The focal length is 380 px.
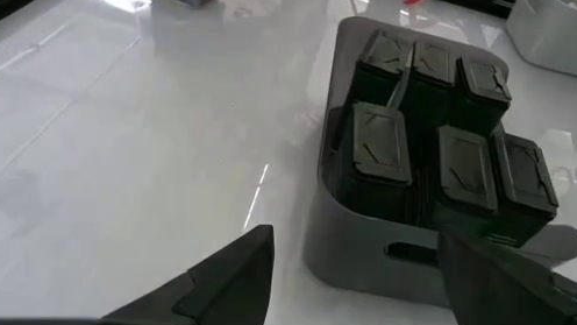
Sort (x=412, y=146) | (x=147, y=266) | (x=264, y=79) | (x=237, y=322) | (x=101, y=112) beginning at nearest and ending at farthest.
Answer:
(x=237, y=322) < (x=147, y=266) < (x=412, y=146) < (x=101, y=112) < (x=264, y=79)

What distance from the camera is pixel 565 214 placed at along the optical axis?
29.9 centimetres

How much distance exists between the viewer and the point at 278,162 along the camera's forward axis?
0.29 meters

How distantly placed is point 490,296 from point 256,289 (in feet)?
0.17

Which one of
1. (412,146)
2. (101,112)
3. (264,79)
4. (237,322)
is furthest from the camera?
(264,79)

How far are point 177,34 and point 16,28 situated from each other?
0.13 meters

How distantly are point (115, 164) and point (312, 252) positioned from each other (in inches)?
5.87

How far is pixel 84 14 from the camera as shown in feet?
1.27

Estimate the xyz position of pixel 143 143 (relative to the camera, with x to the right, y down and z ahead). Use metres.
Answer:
(-0.105, -0.013, 0.286)

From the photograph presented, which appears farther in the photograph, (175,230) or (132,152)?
(132,152)

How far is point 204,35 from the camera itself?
39.7 centimetres

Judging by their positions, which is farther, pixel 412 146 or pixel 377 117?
pixel 412 146

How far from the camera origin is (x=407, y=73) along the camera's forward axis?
0.838ft

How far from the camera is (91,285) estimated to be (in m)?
0.21

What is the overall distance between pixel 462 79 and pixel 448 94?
0.063ft

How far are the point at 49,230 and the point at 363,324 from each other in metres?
0.19

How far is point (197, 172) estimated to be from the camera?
0.28m

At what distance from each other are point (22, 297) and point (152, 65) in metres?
0.21

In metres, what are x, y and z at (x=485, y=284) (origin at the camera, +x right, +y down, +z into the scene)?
(0.042, 0.026, 0.076)

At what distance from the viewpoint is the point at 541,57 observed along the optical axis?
1.526ft

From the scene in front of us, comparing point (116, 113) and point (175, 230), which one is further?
point (116, 113)

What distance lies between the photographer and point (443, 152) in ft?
0.64

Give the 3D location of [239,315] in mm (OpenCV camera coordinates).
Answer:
(-10, 31, 76)
